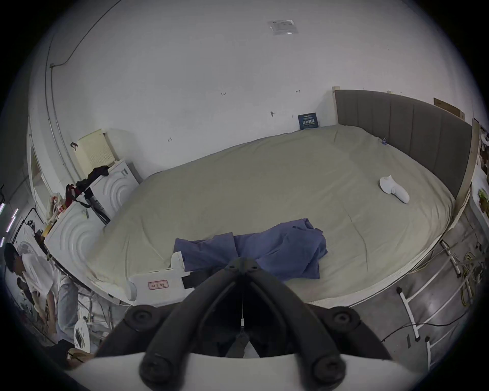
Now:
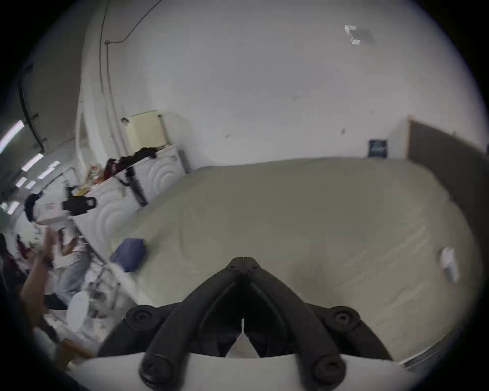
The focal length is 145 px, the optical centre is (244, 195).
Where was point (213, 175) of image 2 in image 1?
[162, 178]
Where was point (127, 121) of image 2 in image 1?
[76, 145]
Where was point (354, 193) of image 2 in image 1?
[283, 159]
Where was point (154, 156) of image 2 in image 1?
[107, 174]
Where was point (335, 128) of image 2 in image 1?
[264, 112]
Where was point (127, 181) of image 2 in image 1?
[87, 203]
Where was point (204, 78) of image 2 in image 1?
[141, 89]
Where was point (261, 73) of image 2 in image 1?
[192, 76]
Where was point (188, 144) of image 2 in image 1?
[135, 156]
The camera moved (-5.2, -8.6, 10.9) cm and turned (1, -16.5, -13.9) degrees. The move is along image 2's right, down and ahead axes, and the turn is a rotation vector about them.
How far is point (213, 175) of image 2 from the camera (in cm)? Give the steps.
Same point in image 1: (162, 178)
Lens distortion: too large to triangulate
Estimated depth ≈ 116.1 cm
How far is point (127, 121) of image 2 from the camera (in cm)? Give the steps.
Same point in image 1: (76, 145)
Lens distortion: too large to triangulate
Estimated depth ≈ 106.4 cm
